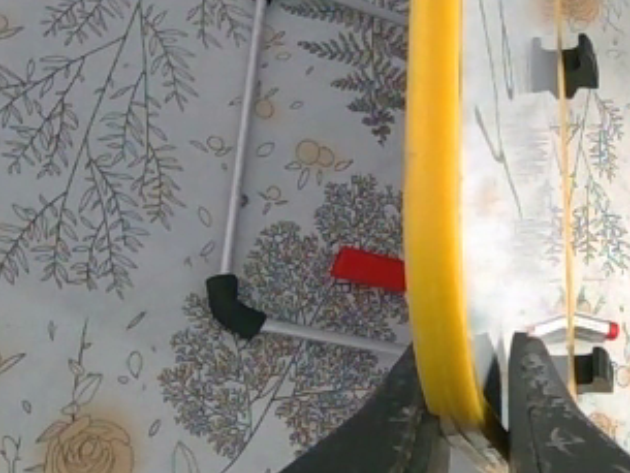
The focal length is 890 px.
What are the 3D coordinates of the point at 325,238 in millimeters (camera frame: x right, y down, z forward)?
(5, 1, 354)

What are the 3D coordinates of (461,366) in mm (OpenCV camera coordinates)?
(17, 15, 104)

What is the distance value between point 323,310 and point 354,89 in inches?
3.90

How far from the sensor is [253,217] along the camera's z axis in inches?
13.61

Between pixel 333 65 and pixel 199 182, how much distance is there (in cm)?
8.3

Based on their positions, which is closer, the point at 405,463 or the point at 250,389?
the point at 405,463

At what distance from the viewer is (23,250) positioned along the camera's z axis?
309 mm

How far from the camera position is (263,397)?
1.065ft

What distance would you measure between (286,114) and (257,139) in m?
0.02

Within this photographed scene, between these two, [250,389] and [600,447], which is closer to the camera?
[600,447]

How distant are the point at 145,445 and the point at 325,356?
7.2 centimetres

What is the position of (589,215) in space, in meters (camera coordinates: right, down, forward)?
(0.133, -0.010, 0.417)

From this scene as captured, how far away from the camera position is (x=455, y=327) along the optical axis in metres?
0.10

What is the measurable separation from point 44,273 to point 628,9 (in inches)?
13.41

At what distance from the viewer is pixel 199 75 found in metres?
0.35

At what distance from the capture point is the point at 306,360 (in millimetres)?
336

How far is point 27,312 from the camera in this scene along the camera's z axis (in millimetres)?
304

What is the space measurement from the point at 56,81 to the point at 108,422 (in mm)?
120

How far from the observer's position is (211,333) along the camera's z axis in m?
0.33

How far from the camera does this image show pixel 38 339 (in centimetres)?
30.2
